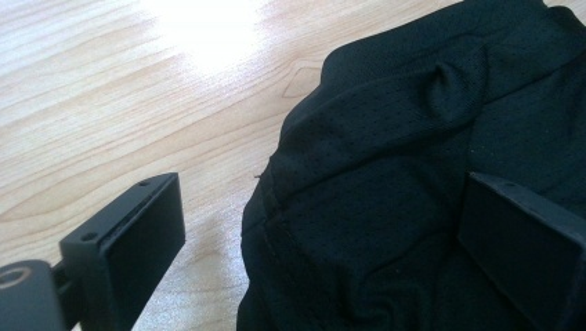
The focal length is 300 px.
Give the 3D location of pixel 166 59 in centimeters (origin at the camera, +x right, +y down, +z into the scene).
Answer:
(-6.5, -5.5, 15.4)

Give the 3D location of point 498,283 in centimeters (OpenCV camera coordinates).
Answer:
(5.2, 3.0, 7.6)

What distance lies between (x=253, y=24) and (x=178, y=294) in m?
0.138

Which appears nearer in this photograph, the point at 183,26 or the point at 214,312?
the point at 214,312

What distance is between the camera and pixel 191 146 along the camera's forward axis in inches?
5.11

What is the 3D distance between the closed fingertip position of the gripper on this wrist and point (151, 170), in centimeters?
7.0

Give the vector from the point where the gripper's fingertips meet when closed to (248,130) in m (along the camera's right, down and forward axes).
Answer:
(-0.029, -0.023, 0.019)

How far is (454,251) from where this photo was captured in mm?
90

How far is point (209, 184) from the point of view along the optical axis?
12.1 cm

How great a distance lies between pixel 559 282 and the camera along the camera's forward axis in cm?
6.1

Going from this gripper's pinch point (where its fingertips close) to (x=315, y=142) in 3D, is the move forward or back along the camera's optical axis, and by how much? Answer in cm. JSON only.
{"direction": "back", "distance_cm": 1.9}

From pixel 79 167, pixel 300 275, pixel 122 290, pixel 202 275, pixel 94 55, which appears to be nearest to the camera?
pixel 122 290

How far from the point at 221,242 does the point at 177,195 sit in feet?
0.102

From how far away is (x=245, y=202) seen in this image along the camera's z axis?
117 millimetres

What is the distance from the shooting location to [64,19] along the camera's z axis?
17.1 cm

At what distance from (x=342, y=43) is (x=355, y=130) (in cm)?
8.2

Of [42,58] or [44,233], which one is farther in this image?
[42,58]

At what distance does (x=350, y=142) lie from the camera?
9.1 centimetres

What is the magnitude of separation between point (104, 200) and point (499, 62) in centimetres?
16.3

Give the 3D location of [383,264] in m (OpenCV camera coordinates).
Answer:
(0.026, 0.028, 0.085)

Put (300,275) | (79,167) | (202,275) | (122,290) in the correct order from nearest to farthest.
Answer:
(122,290)
(300,275)
(202,275)
(79,167)

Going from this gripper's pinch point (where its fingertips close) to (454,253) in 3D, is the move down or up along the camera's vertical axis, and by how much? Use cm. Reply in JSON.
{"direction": "down", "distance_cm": 1.9}

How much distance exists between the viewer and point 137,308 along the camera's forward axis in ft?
0.225

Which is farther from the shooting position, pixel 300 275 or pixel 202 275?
pixel 202 275

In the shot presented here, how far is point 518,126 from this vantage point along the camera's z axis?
0.102 m
